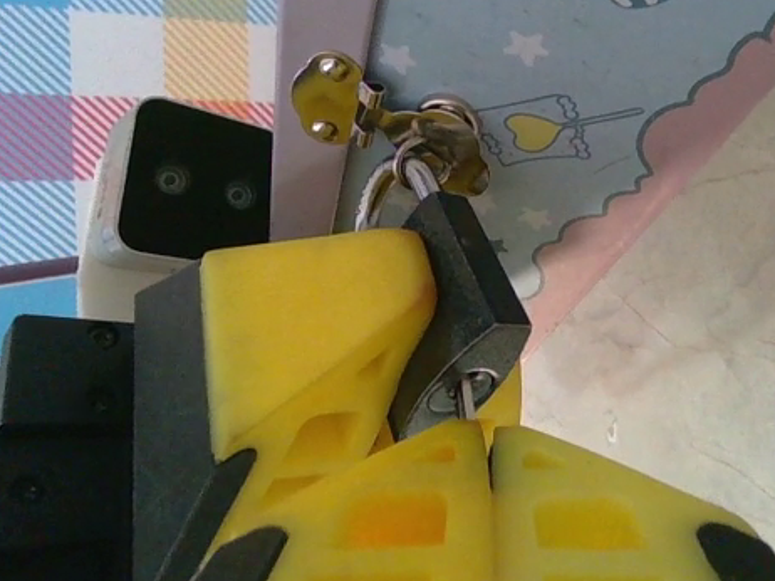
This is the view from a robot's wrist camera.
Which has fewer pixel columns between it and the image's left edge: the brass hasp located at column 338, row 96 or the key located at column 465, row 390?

the brass hasp

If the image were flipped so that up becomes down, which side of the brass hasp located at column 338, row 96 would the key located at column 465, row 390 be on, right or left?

right

